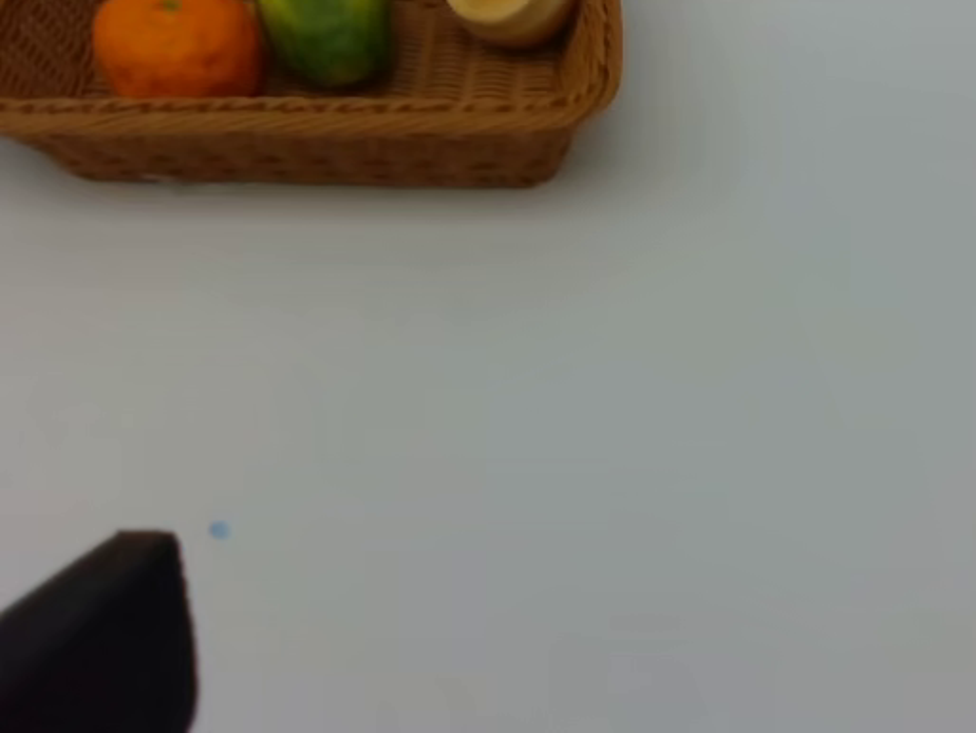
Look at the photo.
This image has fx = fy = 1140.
Query: Find the left/right offset of the tan basket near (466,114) relative to the tips of the gripper. Report lengths in centimeters. A rough figure will do.
Result: About 6cm left.
